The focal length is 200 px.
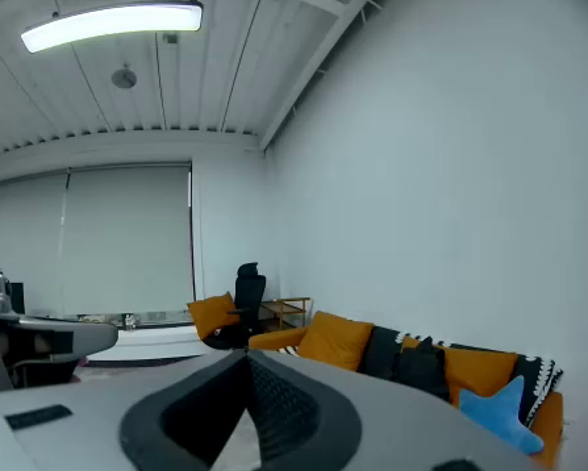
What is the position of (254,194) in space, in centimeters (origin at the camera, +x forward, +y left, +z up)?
(245.9, 48.4, 52.9)

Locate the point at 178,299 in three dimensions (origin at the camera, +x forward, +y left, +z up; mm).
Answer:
(1991, 1344, -747)

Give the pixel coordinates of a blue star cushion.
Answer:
(500, 412)

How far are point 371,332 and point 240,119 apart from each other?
2.519m

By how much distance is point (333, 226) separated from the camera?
1597 millimetres

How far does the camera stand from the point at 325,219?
5.505ft

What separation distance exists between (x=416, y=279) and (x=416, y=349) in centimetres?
42.1

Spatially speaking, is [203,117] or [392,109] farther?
[203,117]

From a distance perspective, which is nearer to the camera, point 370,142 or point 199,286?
point 370,142

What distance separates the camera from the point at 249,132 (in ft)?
8.206

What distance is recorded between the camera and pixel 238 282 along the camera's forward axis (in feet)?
7.050

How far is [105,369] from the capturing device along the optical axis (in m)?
1.220

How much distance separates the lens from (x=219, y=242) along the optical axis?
2.157 m

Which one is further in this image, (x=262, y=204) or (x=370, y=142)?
(x=262, y=204)

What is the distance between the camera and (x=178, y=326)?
195.3 cm

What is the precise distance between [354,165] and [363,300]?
928mm

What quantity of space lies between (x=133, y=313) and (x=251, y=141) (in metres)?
2.666

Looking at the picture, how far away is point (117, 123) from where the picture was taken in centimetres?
159.3
